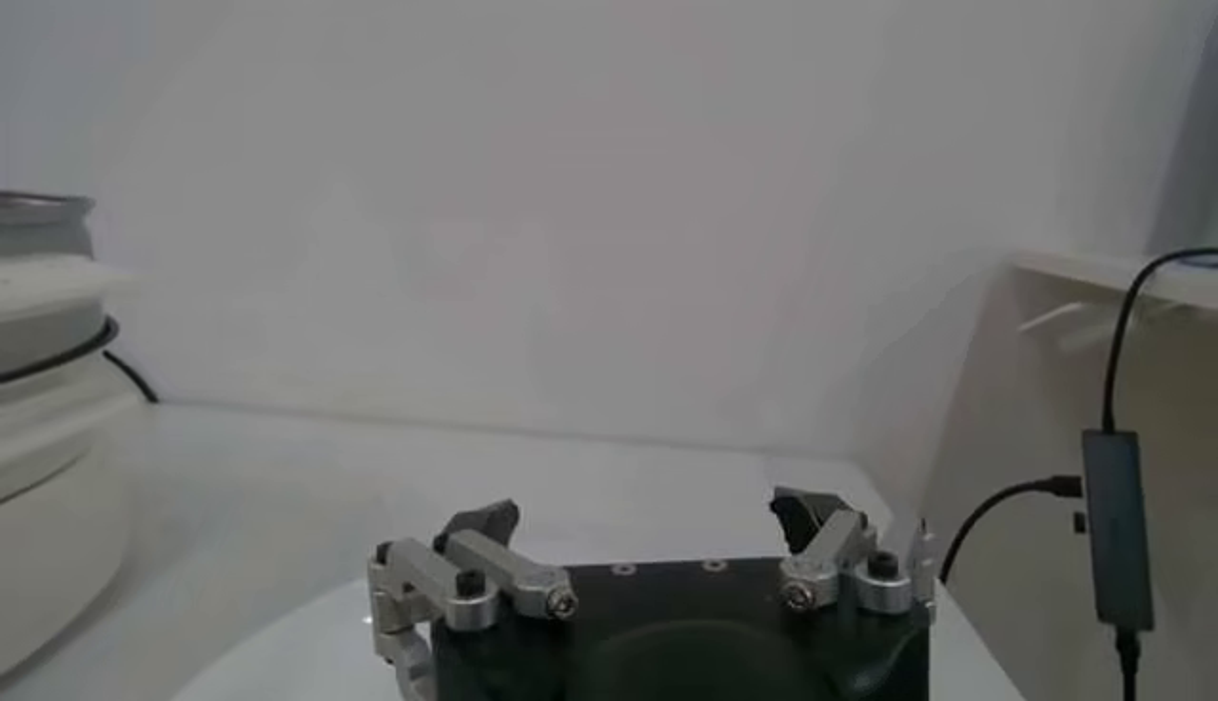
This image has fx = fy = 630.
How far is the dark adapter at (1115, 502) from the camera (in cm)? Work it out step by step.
Physical size ≈ 12.1 cm
Opposite edges: (1109, 433), (1126, 628)
Size in the image = √((1126 − 1109)² + (628 − 433)²) = 196 px
Distance from the camera = focal length × physical size / size in the image = 630 × 12.1 / 196 = 38.9 cm
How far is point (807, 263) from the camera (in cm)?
57.6
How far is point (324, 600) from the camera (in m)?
0.336
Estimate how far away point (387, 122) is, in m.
0.561
